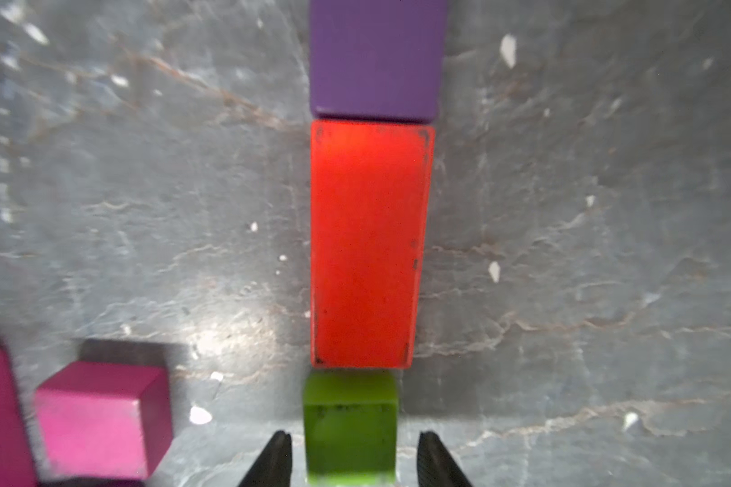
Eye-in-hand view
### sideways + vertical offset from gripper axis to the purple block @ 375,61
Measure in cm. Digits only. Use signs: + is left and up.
(-0.3, 9.7)

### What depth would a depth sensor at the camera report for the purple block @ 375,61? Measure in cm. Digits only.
6.6

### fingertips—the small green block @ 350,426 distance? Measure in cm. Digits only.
0.8

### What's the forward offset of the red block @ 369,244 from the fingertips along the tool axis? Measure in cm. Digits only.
0.9

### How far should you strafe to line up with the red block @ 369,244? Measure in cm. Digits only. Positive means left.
-0.2

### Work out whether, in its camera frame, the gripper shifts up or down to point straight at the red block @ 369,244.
up

